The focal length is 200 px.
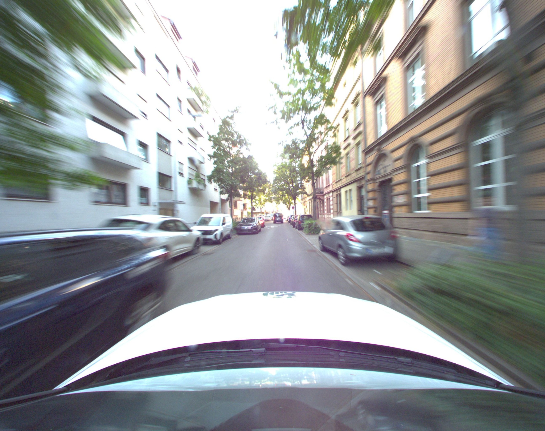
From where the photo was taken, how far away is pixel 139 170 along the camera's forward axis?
12.1 meters

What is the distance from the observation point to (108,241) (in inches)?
99.2

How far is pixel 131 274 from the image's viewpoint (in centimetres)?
251

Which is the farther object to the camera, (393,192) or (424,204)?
(393,192)

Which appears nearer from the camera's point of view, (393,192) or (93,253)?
(93,253)

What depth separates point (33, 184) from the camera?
3.89 m

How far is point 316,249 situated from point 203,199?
16838mm

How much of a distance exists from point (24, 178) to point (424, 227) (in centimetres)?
1270

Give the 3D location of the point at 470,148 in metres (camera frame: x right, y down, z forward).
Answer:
(6.91, -2.33, 7.26)

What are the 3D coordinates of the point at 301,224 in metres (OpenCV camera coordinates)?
(2.51, 1.02, 20.04)

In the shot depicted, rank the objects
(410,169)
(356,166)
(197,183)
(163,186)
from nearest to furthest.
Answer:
(410,169)
(163,186)
(356,166)
(197,183)

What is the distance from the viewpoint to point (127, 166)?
10618 mm

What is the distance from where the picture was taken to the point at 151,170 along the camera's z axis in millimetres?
13492

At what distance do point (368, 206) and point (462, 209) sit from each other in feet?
25.1

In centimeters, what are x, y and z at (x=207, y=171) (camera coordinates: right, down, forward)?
(-815, -496, 2401)

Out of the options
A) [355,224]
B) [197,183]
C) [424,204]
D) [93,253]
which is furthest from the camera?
[197,183]

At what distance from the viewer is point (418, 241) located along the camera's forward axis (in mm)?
8772

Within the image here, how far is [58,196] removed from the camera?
25.3 ft

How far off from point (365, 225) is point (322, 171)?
11.6m

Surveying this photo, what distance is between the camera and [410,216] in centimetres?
1014

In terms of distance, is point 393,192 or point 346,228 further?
point 393,192

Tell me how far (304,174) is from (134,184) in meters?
12.1

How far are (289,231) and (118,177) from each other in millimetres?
13955
